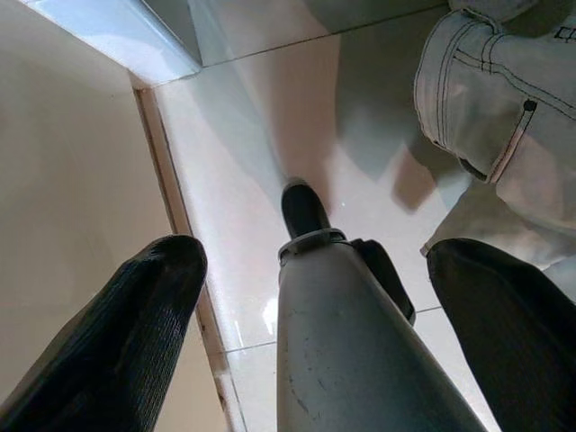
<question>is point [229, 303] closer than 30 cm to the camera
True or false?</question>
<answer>false</answer>
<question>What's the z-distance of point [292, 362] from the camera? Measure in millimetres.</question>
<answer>roughly 143 mm</answer>
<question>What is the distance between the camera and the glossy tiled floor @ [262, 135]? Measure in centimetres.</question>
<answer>roughly 60.7 cm</answer>
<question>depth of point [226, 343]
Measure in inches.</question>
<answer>roughly 26.7 in</answer>
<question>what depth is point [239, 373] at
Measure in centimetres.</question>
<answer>roughly 68.9 cm</answer>
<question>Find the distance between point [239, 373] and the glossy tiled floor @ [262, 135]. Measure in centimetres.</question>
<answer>roughly 44.0 cm</answer>
